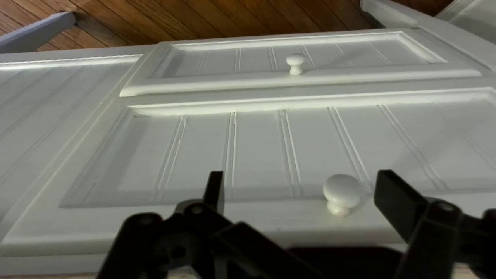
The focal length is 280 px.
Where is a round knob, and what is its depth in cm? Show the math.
Position in the image: (297, 59)
Edges: (296, 54), (296, 74)
Apparent size = 74 - 54 = 20 px
Actual size ~ 2.8 cm
Distance from the camera = focal length * actual size / apparent size = 280 * 2.8 / 20 = 39.2 cm
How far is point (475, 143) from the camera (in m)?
0.26
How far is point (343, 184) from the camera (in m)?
0.19
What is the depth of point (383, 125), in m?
0.30
